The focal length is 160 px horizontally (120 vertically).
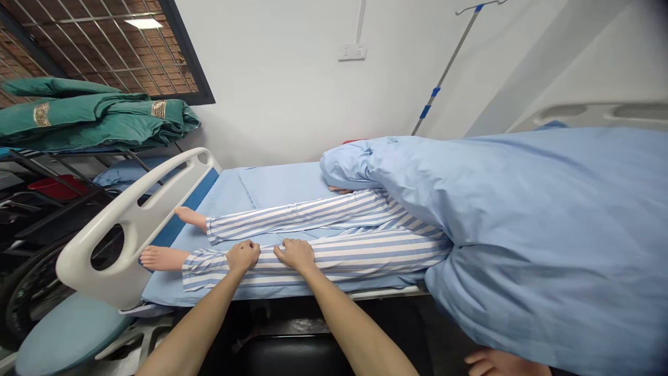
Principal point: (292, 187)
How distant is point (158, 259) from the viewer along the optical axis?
43.6cm

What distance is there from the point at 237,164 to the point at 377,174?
131.1 cm

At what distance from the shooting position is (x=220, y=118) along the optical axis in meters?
1.274

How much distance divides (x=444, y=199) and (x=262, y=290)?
560 millimetres

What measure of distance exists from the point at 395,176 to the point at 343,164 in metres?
0.229

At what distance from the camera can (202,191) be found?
882 millimetres

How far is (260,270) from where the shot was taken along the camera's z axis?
0.458 meters

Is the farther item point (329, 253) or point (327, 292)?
point (329, 253)

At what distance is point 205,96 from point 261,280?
1.483 m

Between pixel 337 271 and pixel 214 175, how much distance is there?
3.076ft

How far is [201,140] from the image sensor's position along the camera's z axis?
1328 mm

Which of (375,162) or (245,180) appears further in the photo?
(245,180)

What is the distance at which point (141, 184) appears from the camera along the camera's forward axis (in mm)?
524

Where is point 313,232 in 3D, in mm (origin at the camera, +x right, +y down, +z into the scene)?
(79, 227, 612)

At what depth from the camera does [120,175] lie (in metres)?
1.295

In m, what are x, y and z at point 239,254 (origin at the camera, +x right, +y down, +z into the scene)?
(-0.146, 0.242, 0.443)

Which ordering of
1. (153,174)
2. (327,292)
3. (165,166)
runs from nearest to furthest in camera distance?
1. (327,292)
2. (153,174)
3. (165,166)

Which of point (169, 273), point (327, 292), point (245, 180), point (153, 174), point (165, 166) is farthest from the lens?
point (245, 180)

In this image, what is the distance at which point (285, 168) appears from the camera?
105.4 centimetres

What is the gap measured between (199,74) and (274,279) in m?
1.560

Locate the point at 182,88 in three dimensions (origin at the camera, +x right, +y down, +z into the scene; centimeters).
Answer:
(-131.7, -155.5, 193.3)

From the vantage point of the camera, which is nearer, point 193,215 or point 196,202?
point 193,215

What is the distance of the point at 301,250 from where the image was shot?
0.432m
